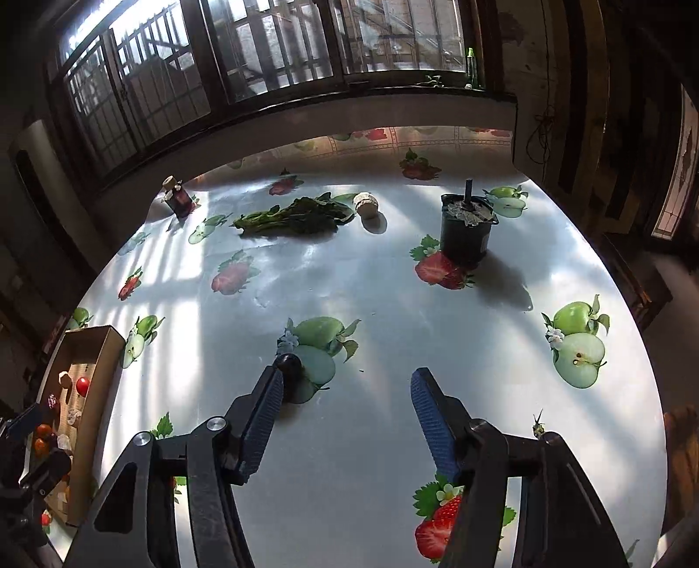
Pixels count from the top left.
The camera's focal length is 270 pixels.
Point to a black pot, then give the depth in centimetres. -> 465,231, 24.9 cm
Quick one: depth of the small jar @ 177,198, in centimetres? -> About 51.8 cm.
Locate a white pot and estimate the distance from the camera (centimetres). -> I can't answer that: there isn't a white pot in the photo.
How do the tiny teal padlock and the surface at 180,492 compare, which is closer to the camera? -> The camera can't see the tiny teal padlock from here.
